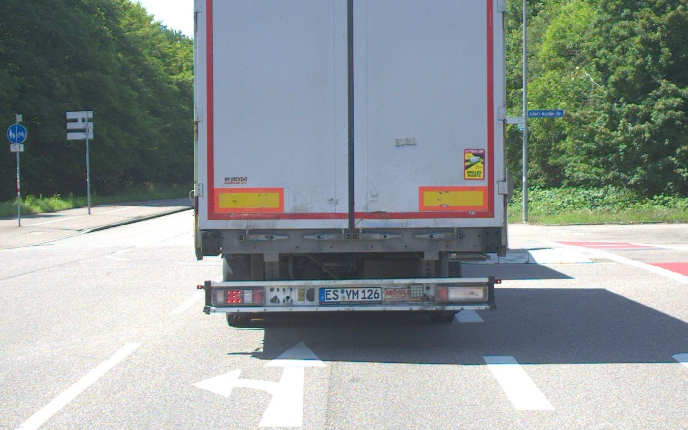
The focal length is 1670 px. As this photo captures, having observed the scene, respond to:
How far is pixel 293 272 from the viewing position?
51.1 ft

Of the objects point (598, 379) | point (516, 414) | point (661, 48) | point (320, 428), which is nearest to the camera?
point (320, 428)

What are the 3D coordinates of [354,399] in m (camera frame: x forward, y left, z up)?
(11.22, -0.07, -1.23)

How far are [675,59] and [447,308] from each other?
123ft

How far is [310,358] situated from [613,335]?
10.9ft

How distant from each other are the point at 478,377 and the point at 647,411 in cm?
219

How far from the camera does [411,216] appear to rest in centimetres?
1310

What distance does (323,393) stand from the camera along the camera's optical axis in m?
11.5

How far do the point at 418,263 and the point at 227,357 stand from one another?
89.9 inches

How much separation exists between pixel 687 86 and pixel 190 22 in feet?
122

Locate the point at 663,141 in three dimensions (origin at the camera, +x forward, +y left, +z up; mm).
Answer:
(49968, -9596, 2199)

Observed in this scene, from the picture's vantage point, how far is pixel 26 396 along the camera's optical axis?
11.3 metres

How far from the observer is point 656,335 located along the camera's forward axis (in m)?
15.2

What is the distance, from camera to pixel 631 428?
9.98 m

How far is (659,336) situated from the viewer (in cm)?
1529

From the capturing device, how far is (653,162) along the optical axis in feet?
167

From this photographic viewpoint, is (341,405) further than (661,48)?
No

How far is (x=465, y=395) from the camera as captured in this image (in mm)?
11823

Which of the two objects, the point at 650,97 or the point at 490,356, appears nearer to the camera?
the point at 490,356

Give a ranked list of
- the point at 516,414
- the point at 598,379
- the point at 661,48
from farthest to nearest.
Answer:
the point at 661,48 → the point at 598,379 → the point at 516,414

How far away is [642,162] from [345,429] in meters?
42.8

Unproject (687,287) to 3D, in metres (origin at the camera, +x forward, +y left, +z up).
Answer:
(20.62, -4.25, -0.89)

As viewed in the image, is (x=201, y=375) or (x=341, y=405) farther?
(x=201, y=375)
